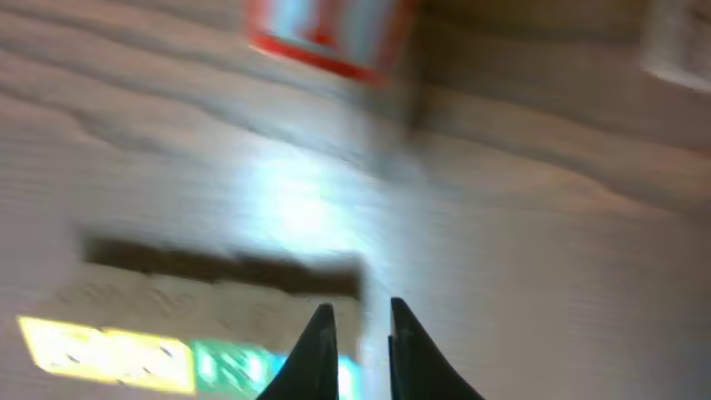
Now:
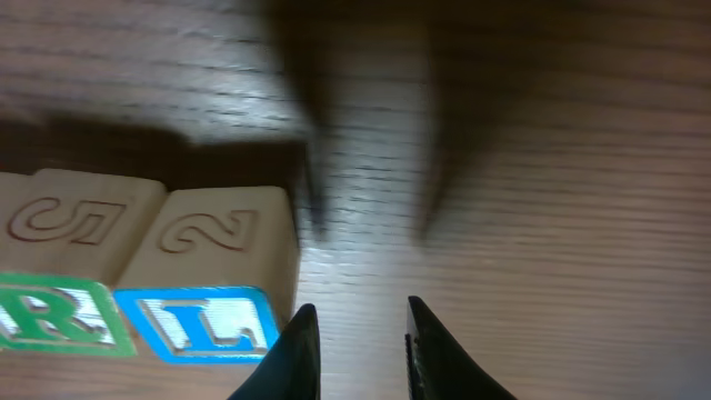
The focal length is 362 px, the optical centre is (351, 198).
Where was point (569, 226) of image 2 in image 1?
[537, 331]
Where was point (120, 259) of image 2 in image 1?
[275, 341]
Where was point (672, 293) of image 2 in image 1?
[621, 382]
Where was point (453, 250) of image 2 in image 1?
[463, 343]
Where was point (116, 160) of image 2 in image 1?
[266, 280]
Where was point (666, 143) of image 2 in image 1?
[585, 286]
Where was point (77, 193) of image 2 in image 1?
[245, 299]
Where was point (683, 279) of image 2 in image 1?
[625, 372]
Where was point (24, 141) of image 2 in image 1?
[220, 268]
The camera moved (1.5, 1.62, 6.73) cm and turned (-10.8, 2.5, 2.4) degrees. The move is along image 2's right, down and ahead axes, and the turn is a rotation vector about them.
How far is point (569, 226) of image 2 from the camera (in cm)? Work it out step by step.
Same point in image 1: (537, 331)
Lens distortion: small
Corrected for the turn = (537, 331) rotated by (10.8, -2.5, -2.4) degrees = (513, 249)
Disparity in x = 513 − 569 = -56 px
Pixels from centre = 513 − 351 = 162 px
Depth = (focal length × move right − pixels from centre × move ahead) ÷ disparity = (362 × 1.5 − 162 × 6.73) ÷ (-56) = (543 − 1090.26) ÷ (-56) = -547.26 ÷ (-56) = 9.8 cm
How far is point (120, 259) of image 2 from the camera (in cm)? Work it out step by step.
Same point in image 1: (275, 341)
Lens distortion: small
Corrected for the turn = (275, 341) rotated by (10.8, -2.5, -2.4) degrees = (267, 271)
Disparity in x = 267 − 120 = 147 px
Pixels from centre = 267 − 351 = -84 px
Depth = (focal length × move right − pixels from centre × move ahead) ÷ disparity = (362 × 1.5 − (-84) × 6.73) ÷ 147 = (543 − (-565.32)) ÷ 147 = 1108.32 ÷ 147 = 7.5 cm
